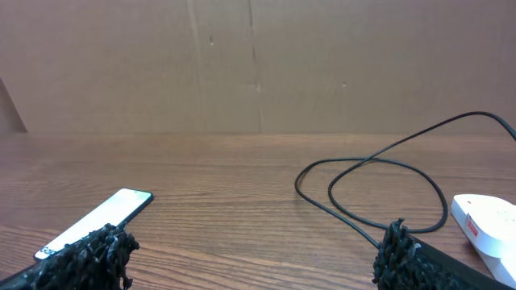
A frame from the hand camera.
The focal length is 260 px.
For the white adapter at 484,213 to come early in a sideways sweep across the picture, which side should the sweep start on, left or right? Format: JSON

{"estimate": "right"}

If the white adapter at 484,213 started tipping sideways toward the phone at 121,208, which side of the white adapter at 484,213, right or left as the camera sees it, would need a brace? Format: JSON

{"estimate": "left"}

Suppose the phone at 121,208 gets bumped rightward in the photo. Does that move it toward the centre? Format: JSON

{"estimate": "yes"}

